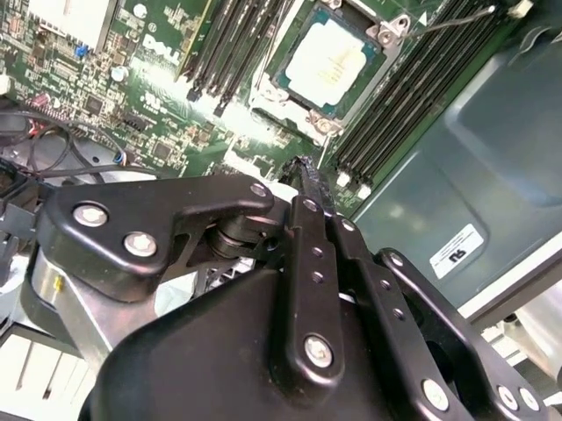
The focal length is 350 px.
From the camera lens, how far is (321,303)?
7.7cm

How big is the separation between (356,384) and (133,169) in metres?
0.254

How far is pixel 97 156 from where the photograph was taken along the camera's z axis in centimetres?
29.6

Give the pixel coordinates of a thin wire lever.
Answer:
[464,20]

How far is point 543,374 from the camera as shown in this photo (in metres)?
0.330

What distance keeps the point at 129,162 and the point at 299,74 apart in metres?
0.152

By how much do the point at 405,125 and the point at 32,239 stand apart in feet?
0.903

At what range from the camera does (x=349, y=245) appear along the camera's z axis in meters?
0.119

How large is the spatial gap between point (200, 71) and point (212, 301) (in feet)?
0.669

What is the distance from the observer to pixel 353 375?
0.072 m

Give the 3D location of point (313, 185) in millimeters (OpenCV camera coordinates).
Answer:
(14, -10, 152)

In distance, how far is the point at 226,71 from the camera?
240 millimetres

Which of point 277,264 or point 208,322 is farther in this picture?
point 277,264

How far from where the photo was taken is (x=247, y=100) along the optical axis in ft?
0.833

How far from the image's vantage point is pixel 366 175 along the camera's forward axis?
0.275m

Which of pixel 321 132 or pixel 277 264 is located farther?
pixel 321 132

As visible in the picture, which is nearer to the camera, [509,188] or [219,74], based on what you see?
[509,188]

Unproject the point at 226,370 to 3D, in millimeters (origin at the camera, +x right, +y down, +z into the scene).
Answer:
(-9, 29, 61)
